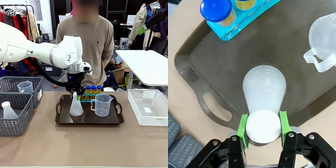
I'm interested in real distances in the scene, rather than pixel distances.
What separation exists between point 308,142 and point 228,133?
0.269 metres

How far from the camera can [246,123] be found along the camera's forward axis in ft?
0.427

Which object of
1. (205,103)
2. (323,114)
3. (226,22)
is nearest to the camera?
(226,22)

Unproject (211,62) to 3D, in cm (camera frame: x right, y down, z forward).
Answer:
(-8.4, -4.5, 25.0)

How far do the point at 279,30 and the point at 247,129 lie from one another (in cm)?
18.1

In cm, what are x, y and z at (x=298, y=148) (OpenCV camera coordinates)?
(4.0, 5.5, 9.5)

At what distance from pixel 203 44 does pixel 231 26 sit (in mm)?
96

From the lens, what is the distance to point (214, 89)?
272 millimetres

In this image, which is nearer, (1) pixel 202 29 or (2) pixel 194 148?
(1) pixel 202 29

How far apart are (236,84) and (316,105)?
17.9 centimetres

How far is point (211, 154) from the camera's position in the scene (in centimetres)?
8.8

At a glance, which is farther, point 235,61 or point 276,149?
point 276,149

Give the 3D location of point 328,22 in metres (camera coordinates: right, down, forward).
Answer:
(0.100, -0.081, 0.131)

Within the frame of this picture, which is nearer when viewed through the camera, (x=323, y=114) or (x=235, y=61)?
(x=235, y=61)

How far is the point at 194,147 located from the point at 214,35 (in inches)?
12.10

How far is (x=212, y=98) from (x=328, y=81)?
0.858 feet

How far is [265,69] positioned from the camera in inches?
8.95

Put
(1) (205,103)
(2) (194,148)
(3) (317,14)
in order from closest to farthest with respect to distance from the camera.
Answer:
(3) (317,14), (1) (205,103), (2) (194,148)

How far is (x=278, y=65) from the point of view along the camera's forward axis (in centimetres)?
24.1

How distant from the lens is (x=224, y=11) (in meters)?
0.115

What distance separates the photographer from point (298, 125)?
0.255 metres

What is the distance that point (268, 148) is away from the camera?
1.081 feet

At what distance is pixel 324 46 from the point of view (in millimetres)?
142
